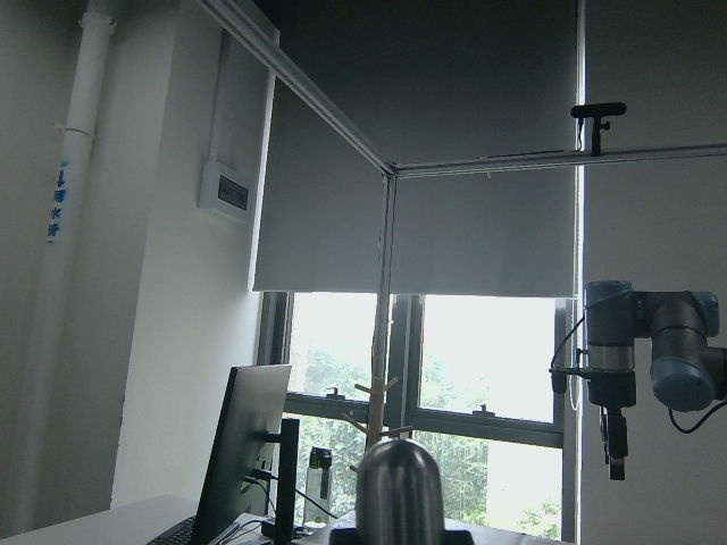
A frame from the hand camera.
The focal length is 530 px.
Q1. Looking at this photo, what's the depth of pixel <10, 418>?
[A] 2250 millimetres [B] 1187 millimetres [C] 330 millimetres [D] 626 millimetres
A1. A

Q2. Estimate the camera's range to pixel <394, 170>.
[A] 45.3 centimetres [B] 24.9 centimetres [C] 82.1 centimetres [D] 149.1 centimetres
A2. D

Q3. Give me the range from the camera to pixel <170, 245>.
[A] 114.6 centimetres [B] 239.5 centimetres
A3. B

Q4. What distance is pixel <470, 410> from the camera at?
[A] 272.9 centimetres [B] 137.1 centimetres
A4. A

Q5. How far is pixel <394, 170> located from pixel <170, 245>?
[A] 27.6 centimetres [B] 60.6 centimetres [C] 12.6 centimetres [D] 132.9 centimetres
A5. D

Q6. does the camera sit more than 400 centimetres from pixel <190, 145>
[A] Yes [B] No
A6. B

